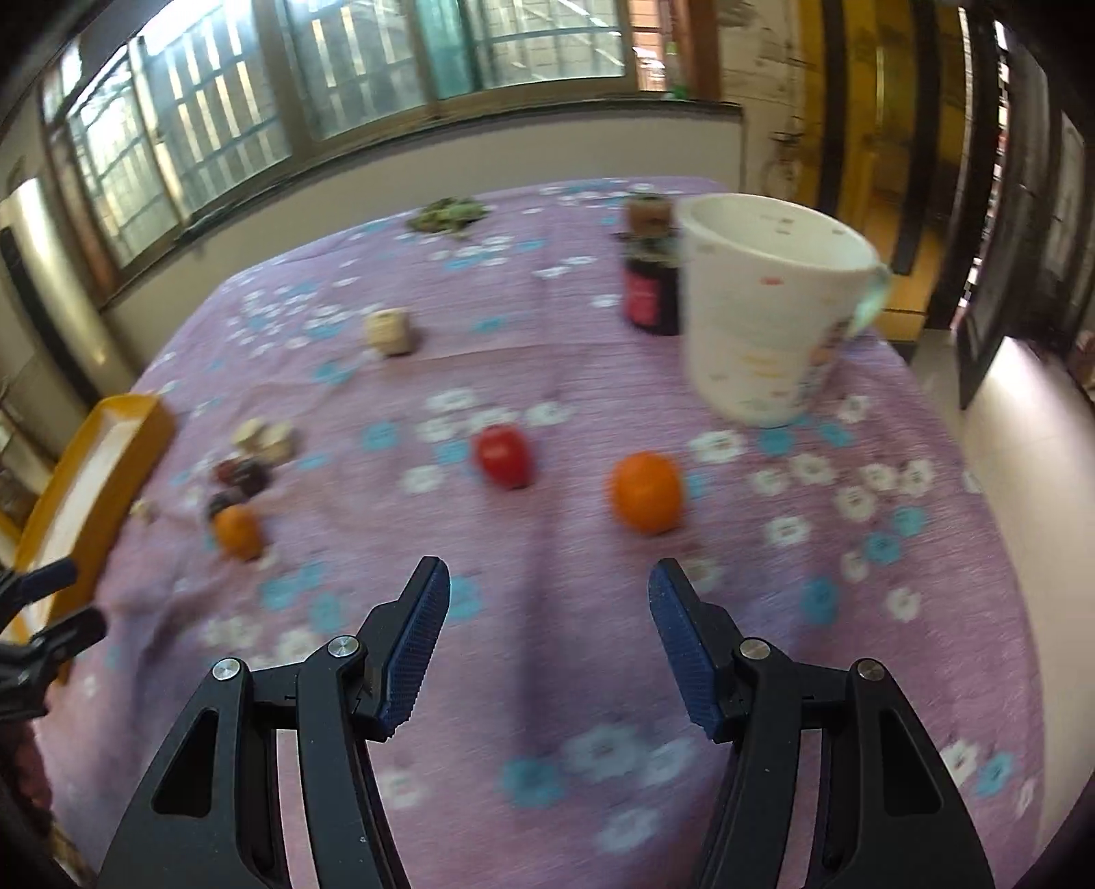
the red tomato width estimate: 25 millimetres
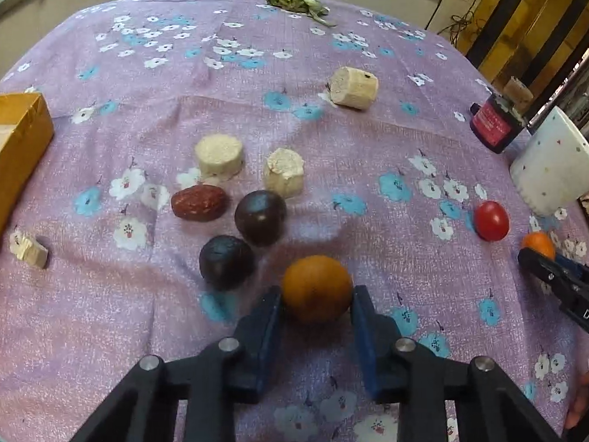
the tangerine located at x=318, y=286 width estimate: 30 millimetres
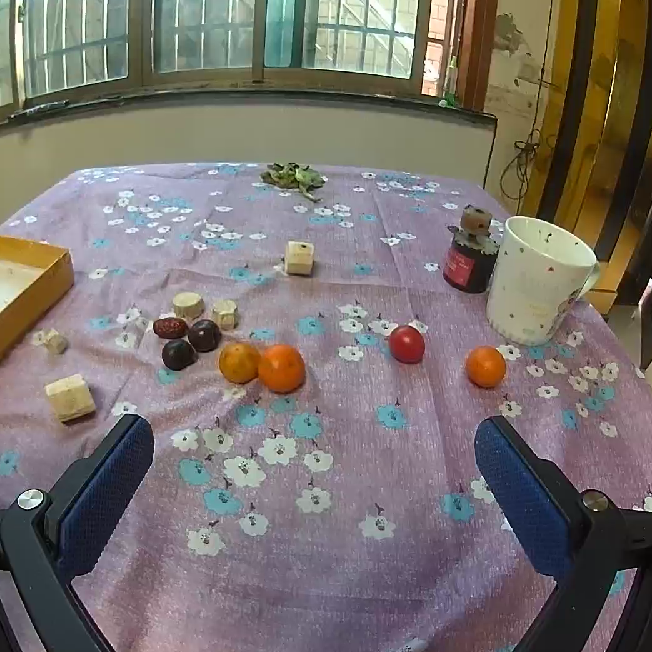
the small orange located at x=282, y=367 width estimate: 33 millimetres
